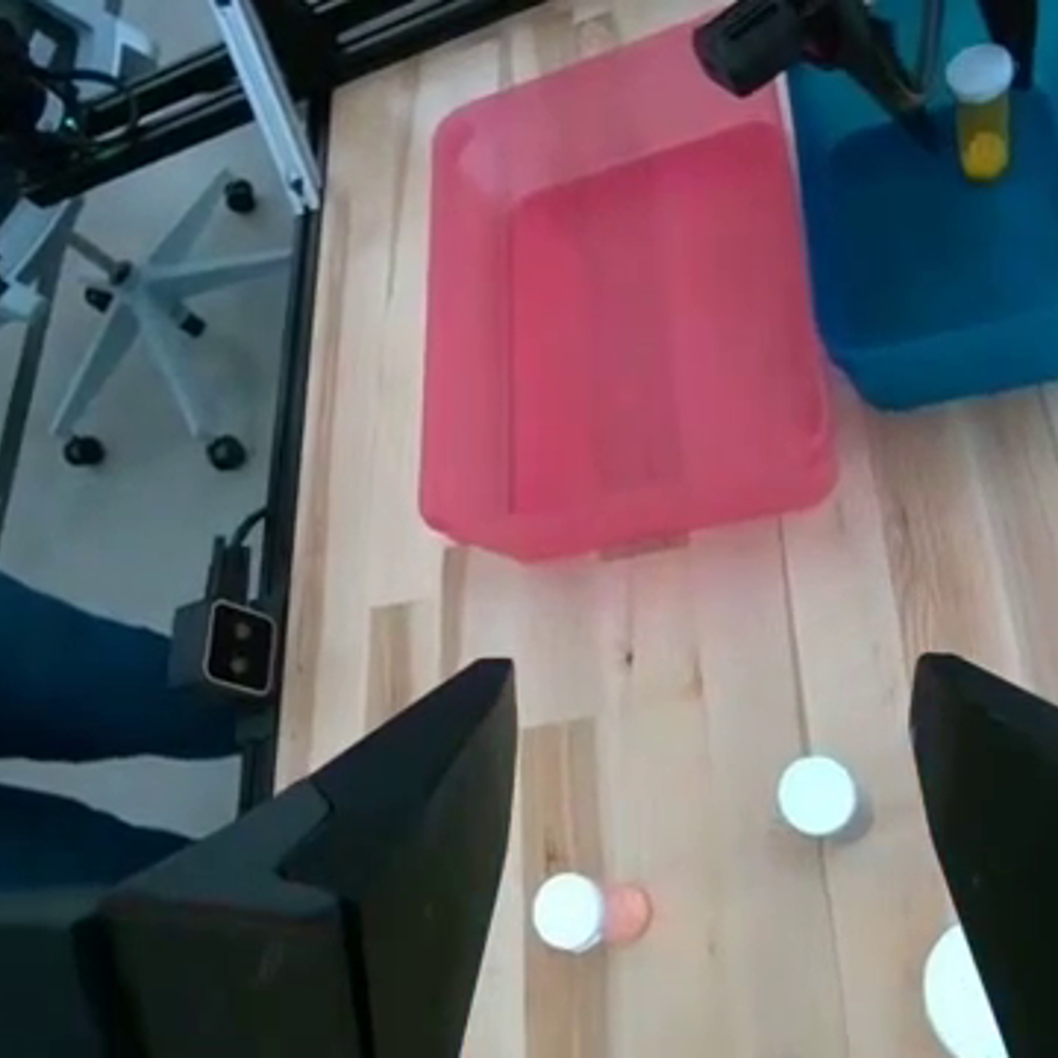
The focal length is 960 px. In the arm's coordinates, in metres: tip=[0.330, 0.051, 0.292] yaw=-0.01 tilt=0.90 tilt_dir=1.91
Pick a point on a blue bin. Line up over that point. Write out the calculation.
Blue bin: at (980, 277)
Going straight down, the gripper lands at: (955, 919)
Gap right in the image ≈ 0.053 m
Gap up in the image ≈ 0.279 m
Image right, in the arm's axes = (cos(yaw), sin(yaw)) = (cos(-0.01), sin(-0.01)) = (1.000, -0.010)
Image up, in the arm's axes = (-sin(yaw), cos(yaw)) = (0.010, 1.000)
Move = gap right × image right + gap up × image up = 0.053 × (1.000, -0.010) + 0.279 × (0.010, 1.000) = (0.056, 0.278) m
New position = tip + move = (0.330, 0.051) + (0.056, 0.278) = (0.386, 0.329) m
Distance to move = √(0.056² + 0.278²) = 0.284 m
Lined up already (within 0.02 m)? 0.284 ≥ 0.02, so no
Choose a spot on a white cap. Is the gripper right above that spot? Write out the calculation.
White cap: at (568, 900)
Going straight down, the gripper lands at: (955, 919)
Gap right in the image ≈ -0.129 m
Gap up in the image ≈ 0.006 m
Image right, in the arm's axes = (cos(yaw), sin(yaw)) = (cos(-0.01), sin(-0.01)) = (1.000, -0.010)
Image up, in the arm's axes = (-sin(yaw), cos(yaw)) = (0.010, 1.000)
Move = gap right × image right + gap up × image up = -0.129 × (1.000, -0.010) + 0.006 × (0.010, 1.000) = (-0.129, 0.007) m
New position = tip + move = (0.330, 0.051) + (-0.129, 0.007) = (0.201, 0.058) m
Distance to move = √((-0.129)² + 0.007²) = 0.129 m
Lined up (within 0.02 m)? 0.129 ≥ 0.02, so no
